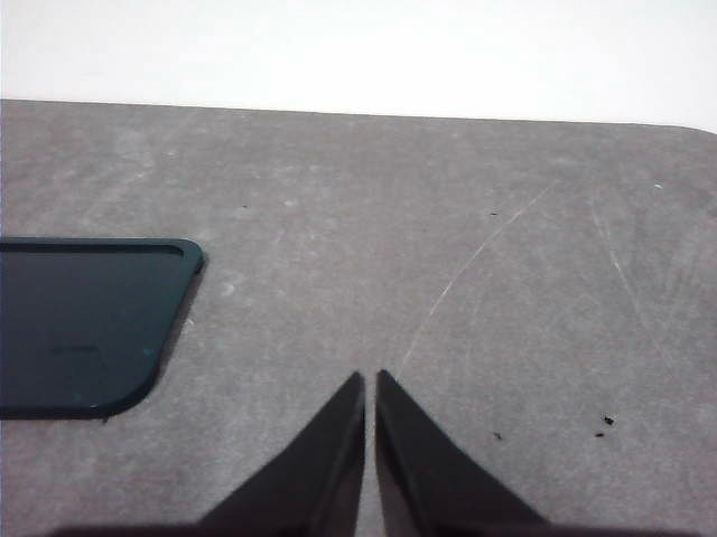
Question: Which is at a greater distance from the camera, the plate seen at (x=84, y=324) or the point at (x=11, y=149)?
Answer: The point at (x=11, y=149)

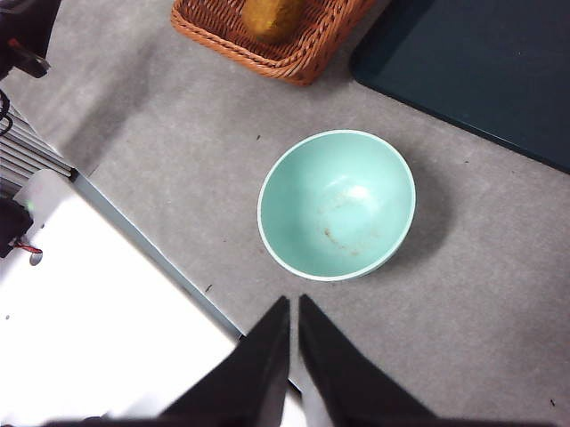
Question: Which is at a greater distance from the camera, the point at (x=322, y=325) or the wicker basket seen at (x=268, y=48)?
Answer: The wicker basket seen at (x=268, y=48)

